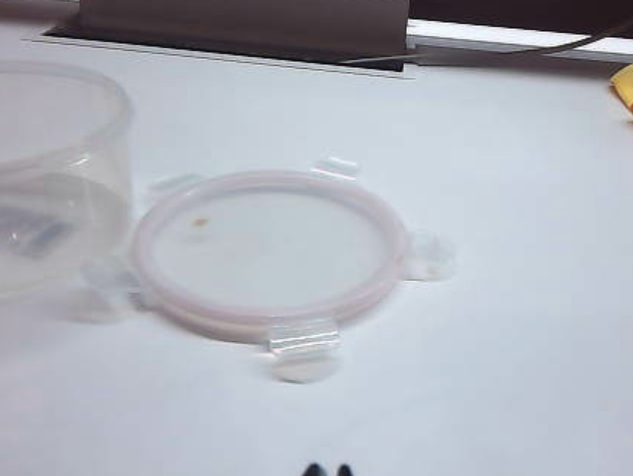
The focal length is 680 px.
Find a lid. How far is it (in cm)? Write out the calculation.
Location: (245, 253)
Edge pixels: (142, 283), (398, 219)
Size in pixels = sqrt((398 - 142)**2 + (283 - 219)**2) = 264 px
True size ~ 15.6 cm
Depth = focal length * true size / size in pixels = 680 * 15.6 / 264 = 40.2 cm
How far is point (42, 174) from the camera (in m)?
0.33
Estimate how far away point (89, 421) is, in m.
0.28
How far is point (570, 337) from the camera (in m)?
0.35
